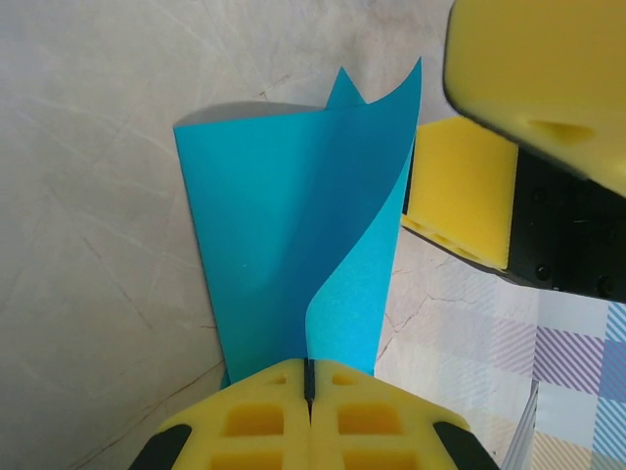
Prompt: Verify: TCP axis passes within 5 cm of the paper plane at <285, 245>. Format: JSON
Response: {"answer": true}

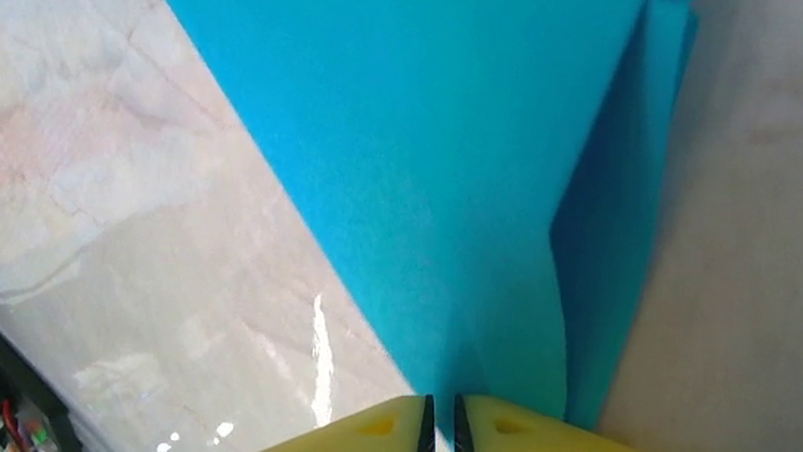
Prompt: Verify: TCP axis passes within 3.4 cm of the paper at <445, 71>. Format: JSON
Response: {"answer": false}

